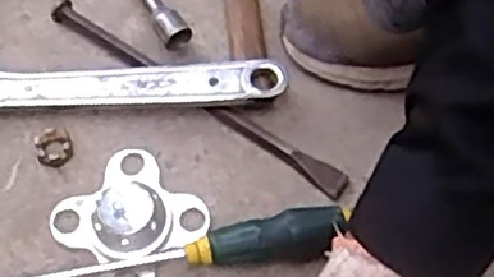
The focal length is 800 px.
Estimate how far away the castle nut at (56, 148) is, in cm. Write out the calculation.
Endpoints: (54, 127), (54, 168)
Physical size ≈ 3.4 cm
Size in pixels = 168 − 127 = 41 px
Depth = focal length × physical size ÷ size in pixels = 800 × 3.4 ÷ 41 = 66.3 cm
